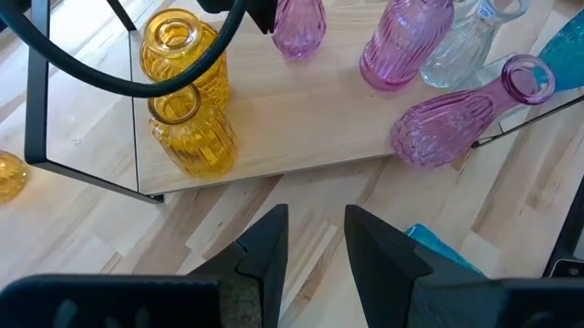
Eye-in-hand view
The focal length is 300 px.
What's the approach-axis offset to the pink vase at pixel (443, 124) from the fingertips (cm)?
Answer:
approximately 15.8 cm
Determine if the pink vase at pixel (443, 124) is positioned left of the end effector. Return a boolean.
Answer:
false
